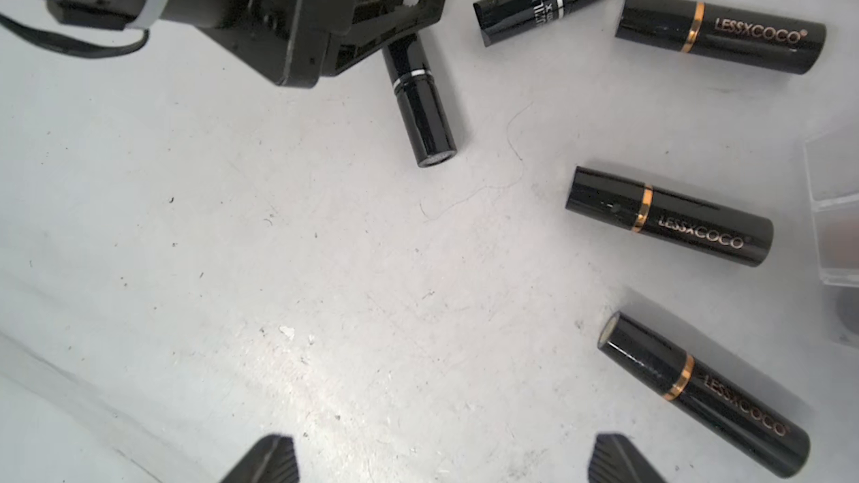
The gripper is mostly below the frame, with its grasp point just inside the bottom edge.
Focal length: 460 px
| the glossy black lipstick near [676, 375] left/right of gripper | right |
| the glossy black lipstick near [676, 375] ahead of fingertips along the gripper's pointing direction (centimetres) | 7.0 |
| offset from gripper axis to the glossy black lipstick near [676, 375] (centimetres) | right: 9.2 and down: 5.1 |
